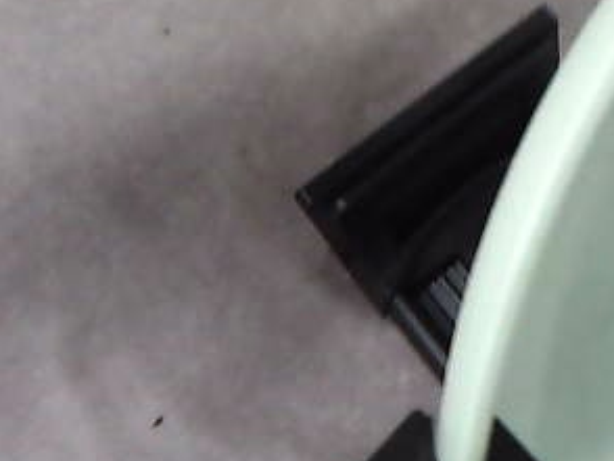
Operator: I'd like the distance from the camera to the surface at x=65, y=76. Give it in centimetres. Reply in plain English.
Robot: The camera is separated from the surface at x=65, y=76 by 46.2 cm.
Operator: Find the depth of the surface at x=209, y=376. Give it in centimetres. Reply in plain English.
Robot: The z-distance from the camera to the surface at x=209, y=376 is 41.2 cm.
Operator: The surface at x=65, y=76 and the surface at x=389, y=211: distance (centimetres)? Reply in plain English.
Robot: The surface at x=65, y=76 and the surface at x=389, y=211 are 18.6 cm apart.
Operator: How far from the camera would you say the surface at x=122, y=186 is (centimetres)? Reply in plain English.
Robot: The surface at x=122, y=186 appears at a camera distance of 44.2 cm.
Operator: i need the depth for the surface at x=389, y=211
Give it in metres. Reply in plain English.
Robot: The range from the camera to the surface at x=389, y=211 is 0.362 m.
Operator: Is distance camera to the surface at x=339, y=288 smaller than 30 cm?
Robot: No
